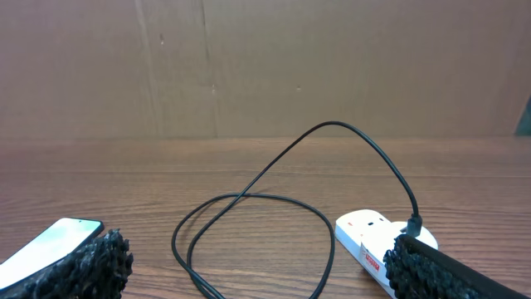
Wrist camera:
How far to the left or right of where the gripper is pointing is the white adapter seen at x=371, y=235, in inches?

4.3 in right

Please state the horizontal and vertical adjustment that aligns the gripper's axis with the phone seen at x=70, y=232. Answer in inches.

10.3 in left / 7.2 in down

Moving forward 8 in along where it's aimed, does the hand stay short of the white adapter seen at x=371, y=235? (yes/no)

no

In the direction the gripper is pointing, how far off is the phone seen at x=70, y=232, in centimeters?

~20.8 cm

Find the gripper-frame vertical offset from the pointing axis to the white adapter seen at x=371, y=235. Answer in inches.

4.9 in down

